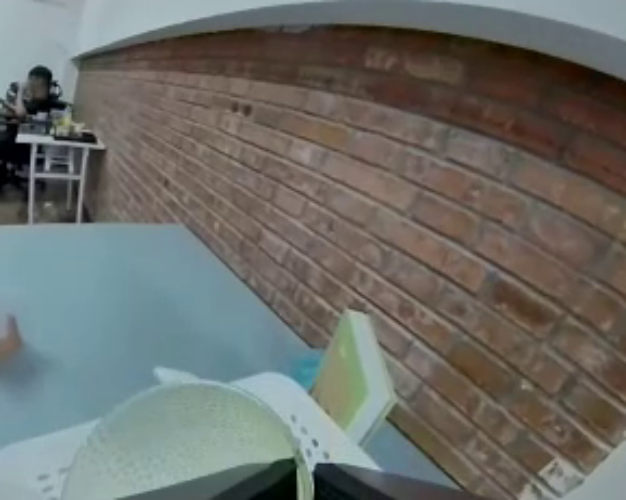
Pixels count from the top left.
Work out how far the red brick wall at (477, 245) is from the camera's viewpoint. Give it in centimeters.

48.9 centimeters.

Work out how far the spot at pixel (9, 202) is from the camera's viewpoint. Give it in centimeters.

252.6 centimeters.

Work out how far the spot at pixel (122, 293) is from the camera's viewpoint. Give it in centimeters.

67.8 centimeters.

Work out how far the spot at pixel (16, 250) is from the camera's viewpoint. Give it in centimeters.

67.0 centimeters.

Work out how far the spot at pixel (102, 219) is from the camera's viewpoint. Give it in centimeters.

222.3 centimeters.

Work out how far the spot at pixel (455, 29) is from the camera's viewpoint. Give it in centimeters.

44.6 centimeters.

